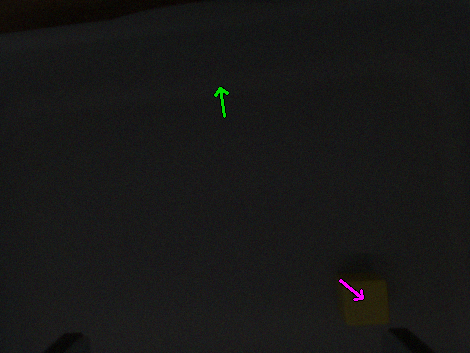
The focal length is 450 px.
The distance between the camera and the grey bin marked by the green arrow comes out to 20 in.
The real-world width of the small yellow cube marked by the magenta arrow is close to 2 in.
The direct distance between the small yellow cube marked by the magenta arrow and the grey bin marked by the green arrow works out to 10 in.
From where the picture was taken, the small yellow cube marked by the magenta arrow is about 18 in away.
